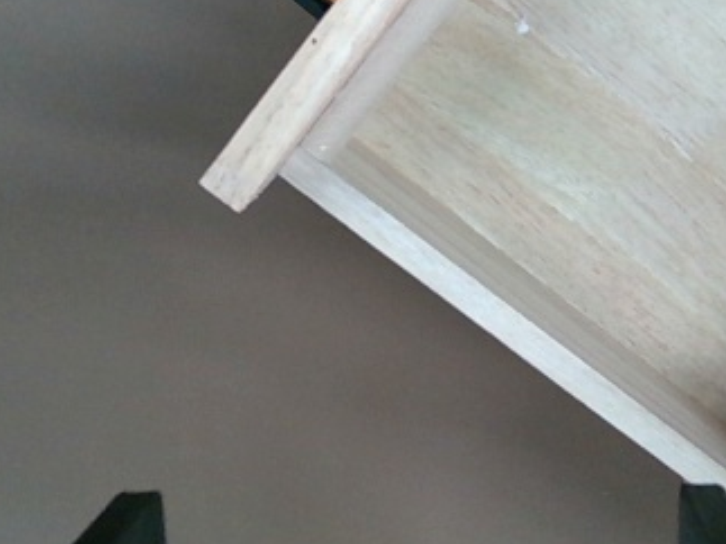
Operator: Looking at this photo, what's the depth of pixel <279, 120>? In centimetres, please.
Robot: about 27.9 cm
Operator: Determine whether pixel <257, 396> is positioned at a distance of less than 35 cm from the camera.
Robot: no
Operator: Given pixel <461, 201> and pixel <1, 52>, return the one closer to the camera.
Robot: pixel <461, 201>
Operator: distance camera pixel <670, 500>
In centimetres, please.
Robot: about 65.0 cm
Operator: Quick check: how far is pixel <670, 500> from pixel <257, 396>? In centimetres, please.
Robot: about 31.6 cm
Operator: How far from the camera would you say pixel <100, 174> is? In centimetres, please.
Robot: about 60.8 cm
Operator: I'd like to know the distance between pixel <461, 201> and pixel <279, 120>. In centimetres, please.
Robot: about 12.8 cm
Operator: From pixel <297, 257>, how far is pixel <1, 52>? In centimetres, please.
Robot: about 23.2 cm
